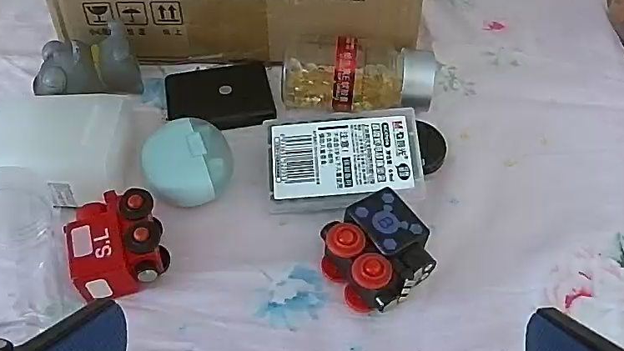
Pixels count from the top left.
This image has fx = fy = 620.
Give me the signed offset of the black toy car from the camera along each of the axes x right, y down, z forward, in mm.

(25, 45, 294)

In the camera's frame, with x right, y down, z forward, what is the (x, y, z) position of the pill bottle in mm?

(18, -52, 366)

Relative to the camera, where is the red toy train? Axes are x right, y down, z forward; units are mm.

(-105, 39, 294)

